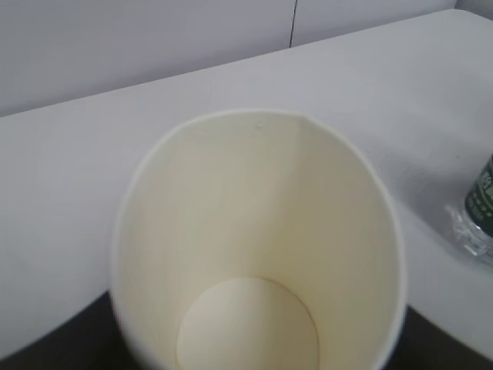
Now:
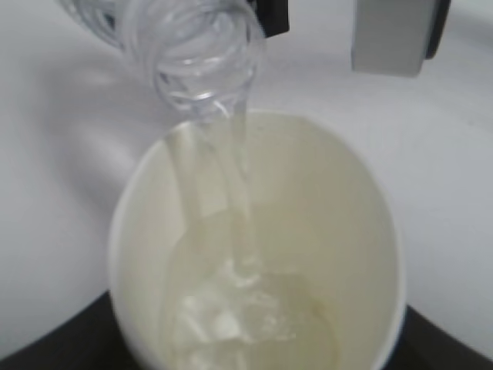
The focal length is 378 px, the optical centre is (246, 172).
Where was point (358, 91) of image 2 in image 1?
out of view
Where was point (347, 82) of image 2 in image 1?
out of view
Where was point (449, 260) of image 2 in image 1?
out of view
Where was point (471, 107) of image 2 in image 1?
out of view
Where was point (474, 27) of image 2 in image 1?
out of view
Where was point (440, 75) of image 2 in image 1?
out of view
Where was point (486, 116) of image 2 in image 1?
out of view
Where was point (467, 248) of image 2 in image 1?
out of view
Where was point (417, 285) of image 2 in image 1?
out of view
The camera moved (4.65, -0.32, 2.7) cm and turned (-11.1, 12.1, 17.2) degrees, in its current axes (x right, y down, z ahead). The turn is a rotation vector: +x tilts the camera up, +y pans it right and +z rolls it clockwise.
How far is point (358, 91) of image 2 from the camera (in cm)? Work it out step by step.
Match in image 1: out of view, so can't triangulate
Depth ≈ 29.4 cm
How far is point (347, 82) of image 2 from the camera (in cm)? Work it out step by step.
Match in image 1: out of view, so can't triangulate
Depth ≈ 30.0 cm
